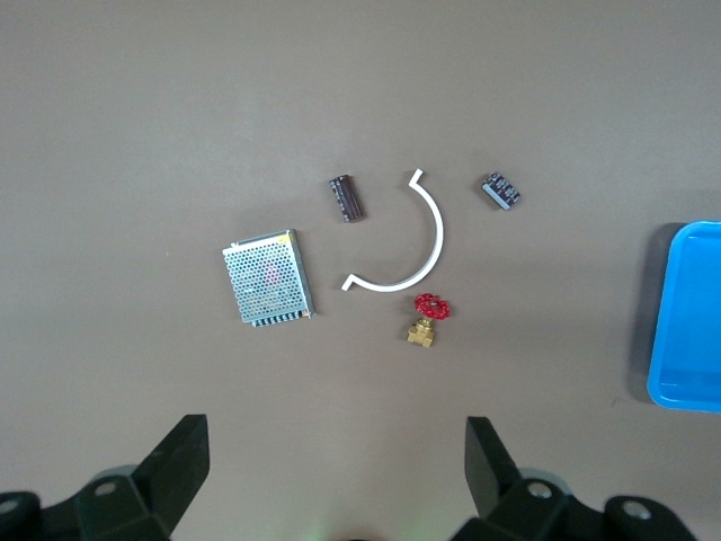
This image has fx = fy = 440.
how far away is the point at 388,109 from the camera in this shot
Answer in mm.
601 mm
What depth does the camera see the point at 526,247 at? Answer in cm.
61.8 cm
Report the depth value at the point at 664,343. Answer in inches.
23.6 in
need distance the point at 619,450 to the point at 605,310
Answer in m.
0.221 m
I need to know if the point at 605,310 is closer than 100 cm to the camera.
Yes
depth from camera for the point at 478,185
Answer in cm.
60.9 cm
